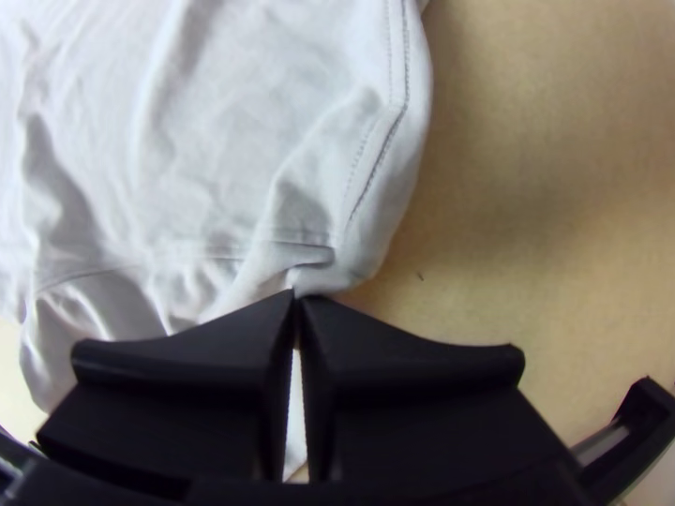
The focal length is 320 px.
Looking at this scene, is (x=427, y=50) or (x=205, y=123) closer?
(x=427, y=50)

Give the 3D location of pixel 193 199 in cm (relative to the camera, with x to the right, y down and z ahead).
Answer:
(-6.3, -2.3, 13.0)

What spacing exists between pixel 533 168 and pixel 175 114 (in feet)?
0.55

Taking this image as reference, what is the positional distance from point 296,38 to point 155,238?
0.372 ft

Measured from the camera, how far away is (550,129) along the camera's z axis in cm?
12.0

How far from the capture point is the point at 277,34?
117 millimetres

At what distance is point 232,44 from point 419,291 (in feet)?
0.45

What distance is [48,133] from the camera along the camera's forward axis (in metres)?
0.13

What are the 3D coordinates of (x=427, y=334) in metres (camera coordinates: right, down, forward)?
(0.041, 0.037, 0.138)

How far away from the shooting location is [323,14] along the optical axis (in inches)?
4.51

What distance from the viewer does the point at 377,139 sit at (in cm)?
11.0

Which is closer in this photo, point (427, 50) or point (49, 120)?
point (427, 50)

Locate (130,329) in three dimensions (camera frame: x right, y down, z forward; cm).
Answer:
(-9.6, 4.0, 12.8)

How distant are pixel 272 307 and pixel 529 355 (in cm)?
13.5

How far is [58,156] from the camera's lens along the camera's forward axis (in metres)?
0.13

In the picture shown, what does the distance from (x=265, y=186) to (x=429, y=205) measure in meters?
0.07

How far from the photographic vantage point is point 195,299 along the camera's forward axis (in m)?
0.13

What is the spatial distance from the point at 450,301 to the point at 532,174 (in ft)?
0.22

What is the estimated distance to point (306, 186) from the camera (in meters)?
0.12

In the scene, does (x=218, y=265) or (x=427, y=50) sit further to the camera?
(x=218, y=265)

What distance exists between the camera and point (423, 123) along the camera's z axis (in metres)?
0.11
